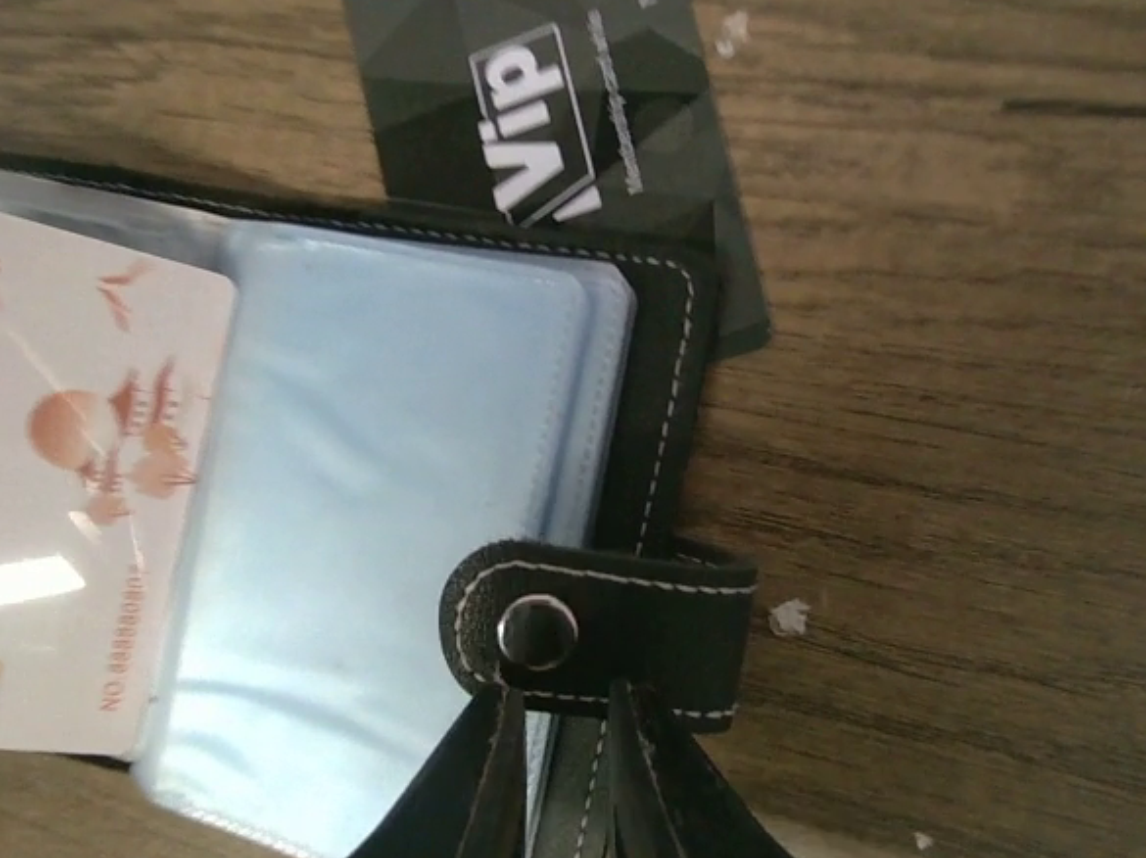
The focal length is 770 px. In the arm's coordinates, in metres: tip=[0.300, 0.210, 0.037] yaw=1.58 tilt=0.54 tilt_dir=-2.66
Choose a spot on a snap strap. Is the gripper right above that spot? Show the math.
Snap strap: pixel (545, 621)
Spot straight below the gripper: (565, 732)
Error right in the picture: about -0.002 m
Error up in the picture: about 0.015 m
Picture right, in the arm's axes = (cos(yaw), sin(yaw)) = (cos(1.58), sin(1.58)) = (-0.009, 1.000)
Picture up, in the arm's axes = (-sin(yaw), cos(yaw)) = (-1.000, -0.009)
Move = error right * picture right + error up * picture up = -0.002 * (-0.009, 1.000) + 0.015 * (-1.000, -0.009) = (-0.015, -0.002) m
New position = tip + move = (0.300, 0.210) + (-0.015, -0.002) = (0.285, 0.208) m
Distance to move = sqrt((-0.015)^2 + (-0.002)^2) = 0.015 m
Lined up (within 0.02 m)? 0.015 < 0.02, so yes
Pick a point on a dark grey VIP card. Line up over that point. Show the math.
Dark grey VIP card: pixel (541, 104)
Spot straight below the gripper: (565, 732)
Error right in the picture: about -0.009 m
Error up in the picture: about 0.090 m
Picture right, in the arm's axes = (cos(yaw), sin(yaw)) = (cos(1.58), sin(1.58)) = (-0.009, 1.000)
Picture up, in the arm's axes = (-sin(yaw), cos(yaw)) = (-1.000, -0.009)
Move = error right * picture right + error up * picture up = -0.009 * (-0.009, 1.000) + 0.090 * (-1.000, -0.009) = (-0.090, -0.010) m
New position = tip + move = (0.300, 0.210) + (-0.090, -0.010) = (0.210, 0.200) m
Distance to move = sqrt((-0.090)^2 + (-0.010)^2) = 0.091 m
Lined up already (within 0.02 m)? 0.091 >= 0.02, so no
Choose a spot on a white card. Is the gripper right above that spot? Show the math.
White card: pixel (75, 347)
Spot straight below the gripper: (565, 732)
Error right in the picture: about -0.077 m
Error up in the picture: about 0.052 m
Picture right, in the arm's axes = (cos(yaw), sin(yaw)) = (cos(1.58), sin(1.58)) = (-0.009, 1.000)
Picture up, in the arm's axes = (-sin(yaw), cos(yaw)) = (-1.000, -0.009)
Move = error right * picture right + error up * picture up = -0.077 * (-0.009, 1.000) + 0.052 * (-1.000, -0.009) = (-0.051, -0.077) m
New position = tip + move = (0.300, 0.210) + (-0.051, -0.077) = (0.249, 0.133) m
Distance to move = sqrt((-0.051)^2 + (-0.077)^2) = 0.092 m
Lined up (within 0.02 m)? 0.092 >= 0.02, so no
